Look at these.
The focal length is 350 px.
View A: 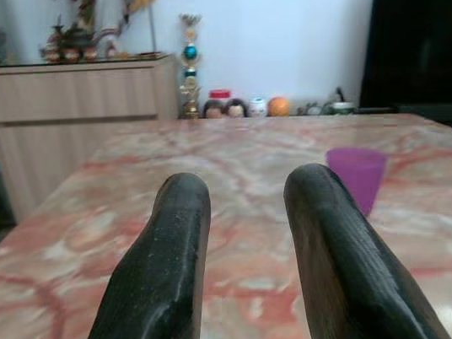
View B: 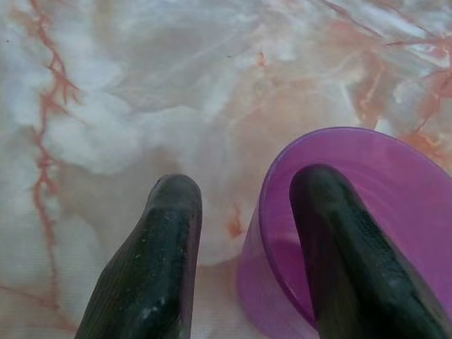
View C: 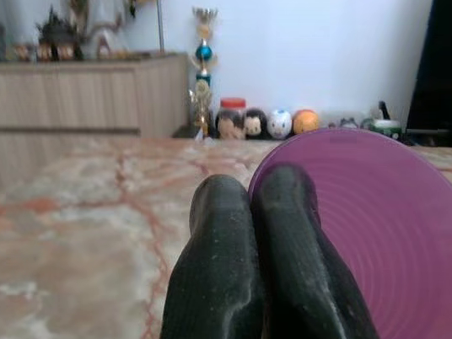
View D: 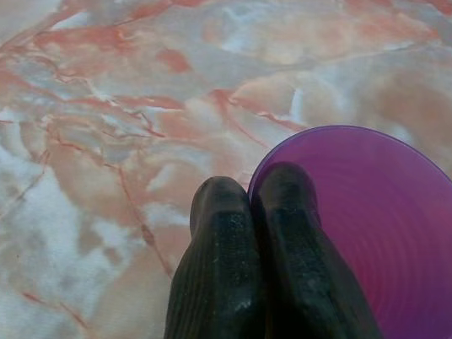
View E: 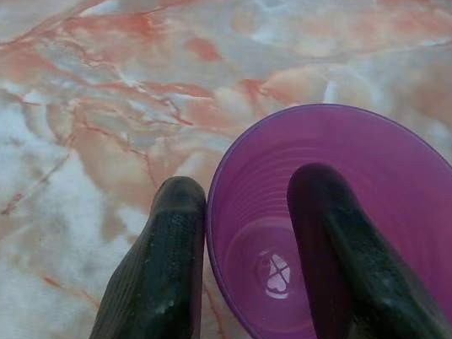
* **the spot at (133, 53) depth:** 0.235 m
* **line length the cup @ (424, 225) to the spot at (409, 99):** 0.158 m
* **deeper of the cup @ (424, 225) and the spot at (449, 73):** The spot at (449, 73)
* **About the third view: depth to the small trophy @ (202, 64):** 1.438 m
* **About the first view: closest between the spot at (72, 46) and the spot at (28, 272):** The spot at (28, 272)
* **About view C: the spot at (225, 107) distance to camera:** 1.354 m
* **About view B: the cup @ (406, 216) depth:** 0.124 m
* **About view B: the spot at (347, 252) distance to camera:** 0.066 m
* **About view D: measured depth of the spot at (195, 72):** 0.246 m
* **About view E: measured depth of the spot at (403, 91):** 0.244 m
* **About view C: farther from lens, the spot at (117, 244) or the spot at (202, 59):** The spot at (202, 59)
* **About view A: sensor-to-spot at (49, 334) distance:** 0.283 m
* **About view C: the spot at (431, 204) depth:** 0.113 m
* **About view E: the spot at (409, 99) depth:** 0.240 m
